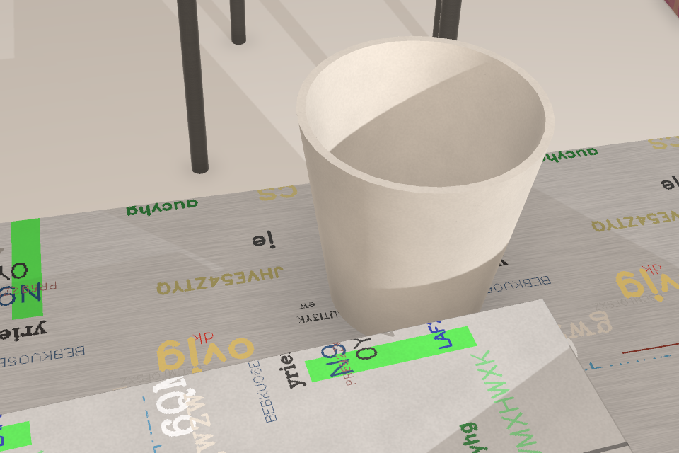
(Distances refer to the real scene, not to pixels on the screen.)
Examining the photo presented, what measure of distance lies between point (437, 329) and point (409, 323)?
2.90 inches

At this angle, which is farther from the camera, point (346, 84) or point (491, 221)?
point (346, 84)

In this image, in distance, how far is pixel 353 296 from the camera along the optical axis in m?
0.38

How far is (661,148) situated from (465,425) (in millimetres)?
242

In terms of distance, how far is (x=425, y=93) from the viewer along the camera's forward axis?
392 mm

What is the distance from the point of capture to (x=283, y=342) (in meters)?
0.39

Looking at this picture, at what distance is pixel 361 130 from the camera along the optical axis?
394 mm

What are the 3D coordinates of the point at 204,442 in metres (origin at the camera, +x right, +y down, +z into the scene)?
(-0.035, 0.056, 0.273)

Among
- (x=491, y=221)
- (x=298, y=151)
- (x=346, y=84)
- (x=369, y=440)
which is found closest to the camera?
(x=369, y=440)

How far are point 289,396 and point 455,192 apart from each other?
3.24 inches

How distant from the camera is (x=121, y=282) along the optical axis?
1.338 feet

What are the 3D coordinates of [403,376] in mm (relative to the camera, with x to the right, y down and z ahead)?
(18, 41, 291)

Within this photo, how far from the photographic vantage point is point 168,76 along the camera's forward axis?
1.94 metres

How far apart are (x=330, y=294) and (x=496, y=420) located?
13.2 cm

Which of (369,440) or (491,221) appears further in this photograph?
(491,221)

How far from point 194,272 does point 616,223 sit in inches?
6.86

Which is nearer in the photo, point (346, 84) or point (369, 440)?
point (369, 440)

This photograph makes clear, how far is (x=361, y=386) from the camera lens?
0.29 meters

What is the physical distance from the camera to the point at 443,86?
0.39 metres

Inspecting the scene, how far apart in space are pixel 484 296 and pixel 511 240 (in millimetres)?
50

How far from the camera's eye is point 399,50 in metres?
0.38

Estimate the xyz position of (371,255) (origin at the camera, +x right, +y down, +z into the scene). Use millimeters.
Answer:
(11, 10, 352)

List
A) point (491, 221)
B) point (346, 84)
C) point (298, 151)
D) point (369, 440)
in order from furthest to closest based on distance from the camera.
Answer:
point (298, 151) > point (346, 84) > point (491, 221) > point (369, 440)
